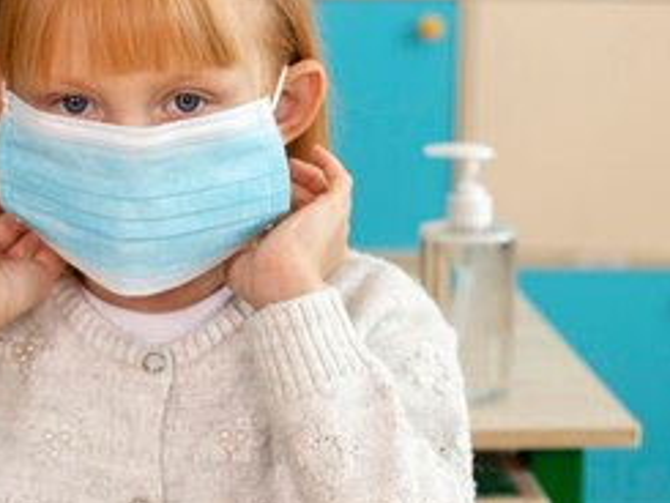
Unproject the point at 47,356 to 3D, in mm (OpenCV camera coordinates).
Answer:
(-204, 75, 1632)

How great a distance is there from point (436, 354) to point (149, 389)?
0.66 ft

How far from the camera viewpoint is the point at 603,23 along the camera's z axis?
12.1 feet

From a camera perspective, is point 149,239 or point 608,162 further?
point 608,162

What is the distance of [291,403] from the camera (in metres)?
1.49

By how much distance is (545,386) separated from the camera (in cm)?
225

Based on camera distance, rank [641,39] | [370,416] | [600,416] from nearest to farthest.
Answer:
[370,416] → [600,416] → [641,39]

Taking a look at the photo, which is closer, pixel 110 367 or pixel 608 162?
pixel 110 367

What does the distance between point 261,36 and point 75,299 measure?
0.24m

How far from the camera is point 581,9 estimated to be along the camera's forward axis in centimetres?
370

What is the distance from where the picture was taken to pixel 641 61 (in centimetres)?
372

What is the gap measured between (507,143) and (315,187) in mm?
2110

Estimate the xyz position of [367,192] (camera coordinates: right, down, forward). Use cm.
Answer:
(5, -9, 370)

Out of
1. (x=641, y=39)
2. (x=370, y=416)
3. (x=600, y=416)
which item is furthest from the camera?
(x=641, y=39)

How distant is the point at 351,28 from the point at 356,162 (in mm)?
213

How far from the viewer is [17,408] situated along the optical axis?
5.33 feet

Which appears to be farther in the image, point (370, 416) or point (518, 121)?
point (518, 121)

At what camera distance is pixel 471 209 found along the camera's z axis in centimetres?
223

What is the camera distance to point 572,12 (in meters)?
3.70

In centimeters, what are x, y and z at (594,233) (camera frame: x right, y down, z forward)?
(42, -3, 378)

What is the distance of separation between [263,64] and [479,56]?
2.14 meters

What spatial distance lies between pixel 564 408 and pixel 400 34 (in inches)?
62.8

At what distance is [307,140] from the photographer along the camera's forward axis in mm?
1695
